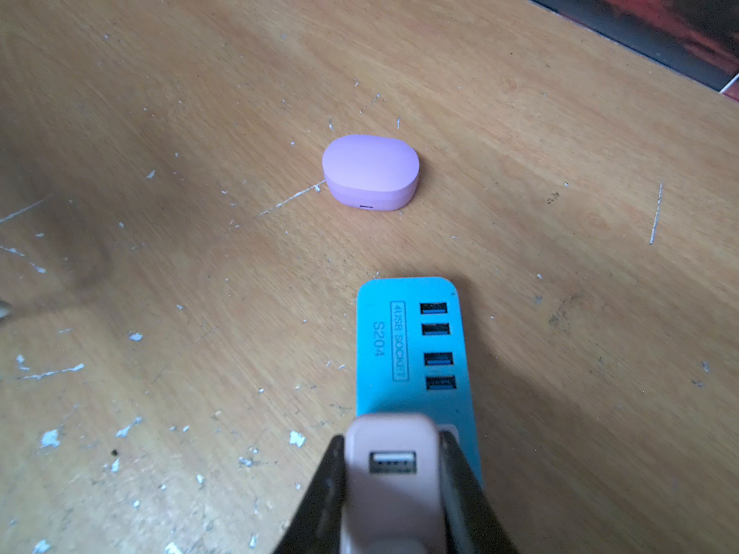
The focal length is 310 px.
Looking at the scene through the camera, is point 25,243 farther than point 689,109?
No

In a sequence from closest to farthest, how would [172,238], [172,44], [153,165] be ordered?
1. [172,238]
2. [153,165]
3. [172,44]

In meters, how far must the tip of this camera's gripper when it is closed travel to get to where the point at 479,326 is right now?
0.097

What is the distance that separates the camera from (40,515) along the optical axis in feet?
0.474

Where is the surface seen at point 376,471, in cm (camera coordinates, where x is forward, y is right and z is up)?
(7.8, 0.2, -4.5)

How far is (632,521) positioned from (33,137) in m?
0.425

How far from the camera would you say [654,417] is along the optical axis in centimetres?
15.0

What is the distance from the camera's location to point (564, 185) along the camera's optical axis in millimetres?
209

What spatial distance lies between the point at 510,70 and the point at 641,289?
0.644 ft

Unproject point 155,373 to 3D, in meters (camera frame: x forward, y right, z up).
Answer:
(0.166, -0.111, -0.047)

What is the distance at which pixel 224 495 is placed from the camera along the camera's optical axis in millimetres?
144

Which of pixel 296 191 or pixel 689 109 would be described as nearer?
pixel 296 191

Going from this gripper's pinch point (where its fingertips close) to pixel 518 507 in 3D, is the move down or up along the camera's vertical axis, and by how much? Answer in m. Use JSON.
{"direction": "down", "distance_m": 0.047}

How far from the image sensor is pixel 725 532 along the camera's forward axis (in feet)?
0.430

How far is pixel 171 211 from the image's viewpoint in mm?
207

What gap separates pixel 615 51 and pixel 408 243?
27.4cm

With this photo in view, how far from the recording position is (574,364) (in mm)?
161

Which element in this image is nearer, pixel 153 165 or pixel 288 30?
pixel 153 165

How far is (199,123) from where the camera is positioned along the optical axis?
0.239m

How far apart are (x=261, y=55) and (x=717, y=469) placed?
1.289 ft

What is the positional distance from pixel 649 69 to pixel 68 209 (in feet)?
1.518

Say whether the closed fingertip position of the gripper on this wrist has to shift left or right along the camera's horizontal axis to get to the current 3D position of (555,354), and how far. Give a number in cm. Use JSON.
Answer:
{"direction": "right", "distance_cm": 9.6}

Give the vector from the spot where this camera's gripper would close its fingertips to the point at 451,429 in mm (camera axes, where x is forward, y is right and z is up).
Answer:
(21, 27, -4)

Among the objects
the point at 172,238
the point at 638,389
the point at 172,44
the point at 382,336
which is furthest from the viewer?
the point at 172,44

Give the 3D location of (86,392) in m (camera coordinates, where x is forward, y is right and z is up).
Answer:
(0.164, -0.143, -0.055)

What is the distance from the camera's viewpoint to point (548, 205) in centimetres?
20.2

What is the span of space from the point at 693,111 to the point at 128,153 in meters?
0.438
